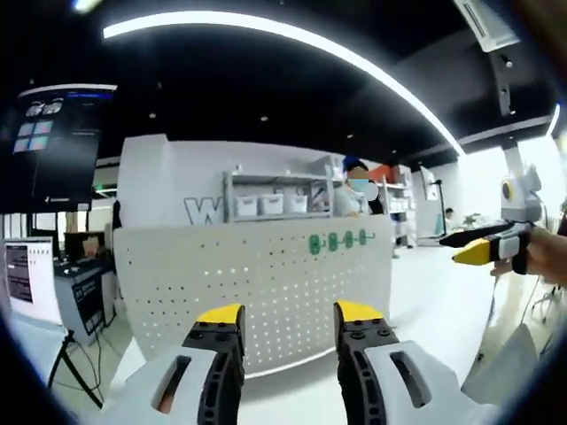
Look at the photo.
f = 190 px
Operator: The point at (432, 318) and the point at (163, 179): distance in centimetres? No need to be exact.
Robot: 300
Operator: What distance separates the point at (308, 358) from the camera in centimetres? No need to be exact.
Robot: 39
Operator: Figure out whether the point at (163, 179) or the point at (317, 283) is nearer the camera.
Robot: point at (317, 283)
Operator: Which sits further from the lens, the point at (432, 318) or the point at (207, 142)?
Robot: point at (207, 142)
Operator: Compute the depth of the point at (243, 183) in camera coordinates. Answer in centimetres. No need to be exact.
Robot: 274
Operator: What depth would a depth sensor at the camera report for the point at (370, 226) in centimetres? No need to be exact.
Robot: 49
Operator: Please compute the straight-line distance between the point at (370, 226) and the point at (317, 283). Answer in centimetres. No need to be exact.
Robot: 22
